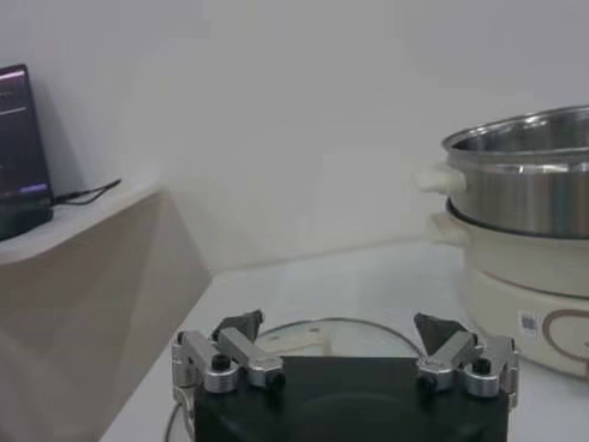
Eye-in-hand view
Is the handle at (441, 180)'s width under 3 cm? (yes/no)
no
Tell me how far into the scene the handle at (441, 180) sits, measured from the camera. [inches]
16.2 in.
